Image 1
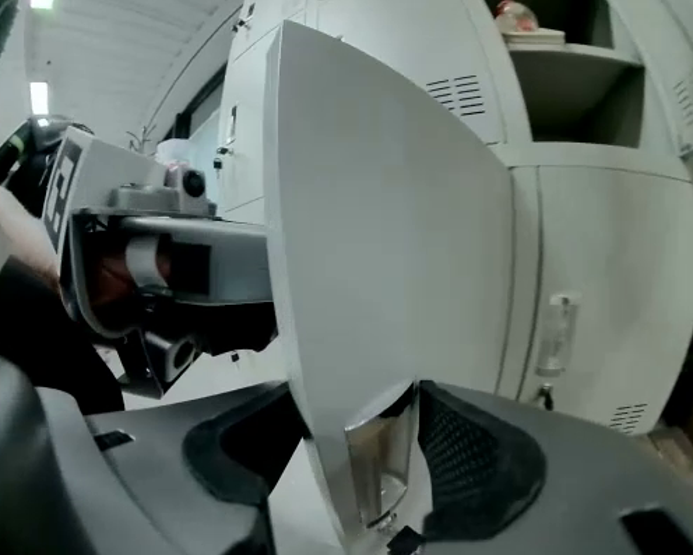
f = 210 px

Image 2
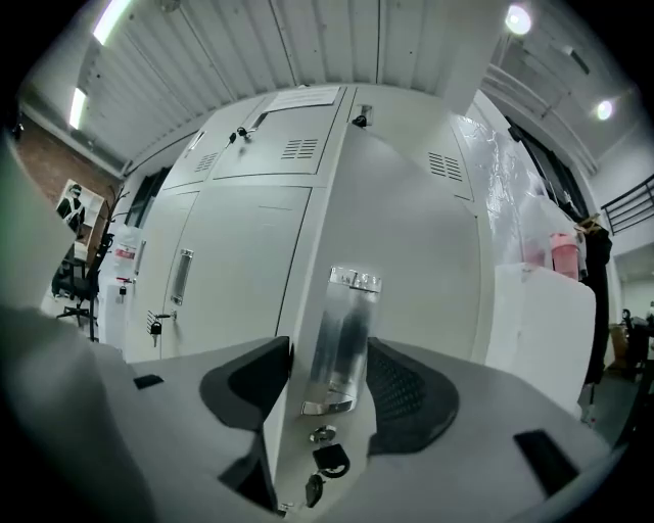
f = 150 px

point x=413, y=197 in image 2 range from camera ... 20 centimeters
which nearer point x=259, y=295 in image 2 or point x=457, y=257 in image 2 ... point x=457, y=257 in image 2
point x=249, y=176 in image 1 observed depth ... 40 centimeters
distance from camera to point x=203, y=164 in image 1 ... 189 centimeters
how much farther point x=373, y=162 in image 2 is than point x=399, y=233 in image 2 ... 7 centimeters
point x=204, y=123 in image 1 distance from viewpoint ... 184 centimeters
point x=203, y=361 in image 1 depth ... 70 centimeters
